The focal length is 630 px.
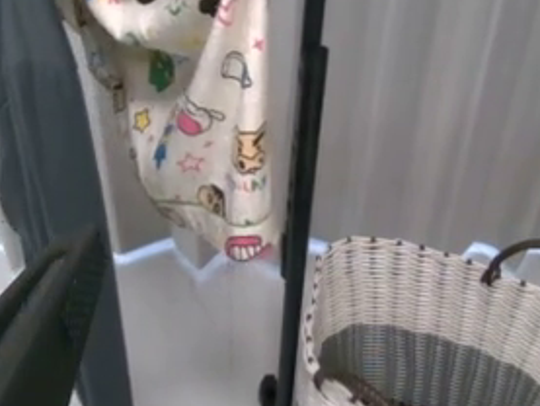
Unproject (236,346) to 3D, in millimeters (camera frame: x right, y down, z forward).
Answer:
(-67, 299, 1291)

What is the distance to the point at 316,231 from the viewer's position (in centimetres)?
153.5

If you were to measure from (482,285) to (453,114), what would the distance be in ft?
2.063

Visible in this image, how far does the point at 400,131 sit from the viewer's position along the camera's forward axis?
138.6cm

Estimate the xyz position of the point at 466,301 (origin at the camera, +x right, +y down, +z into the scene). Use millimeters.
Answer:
(278, 138, 860)

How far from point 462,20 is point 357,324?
670 mm

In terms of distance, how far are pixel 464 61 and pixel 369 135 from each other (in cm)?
24.8

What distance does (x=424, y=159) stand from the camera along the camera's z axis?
143.3 centimetres

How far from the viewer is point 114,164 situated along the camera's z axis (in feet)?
4.420

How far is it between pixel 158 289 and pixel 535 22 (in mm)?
969

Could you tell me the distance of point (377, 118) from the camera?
1.361 metres

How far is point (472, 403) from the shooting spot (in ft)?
3.030

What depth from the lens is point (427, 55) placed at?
128.8cm

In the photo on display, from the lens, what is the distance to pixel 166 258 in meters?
1.469

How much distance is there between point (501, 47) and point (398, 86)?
0.223m

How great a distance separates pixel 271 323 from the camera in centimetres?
135.8

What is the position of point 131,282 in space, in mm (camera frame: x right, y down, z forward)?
(-308, 179, 1414)

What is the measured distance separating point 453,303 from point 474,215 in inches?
28.33
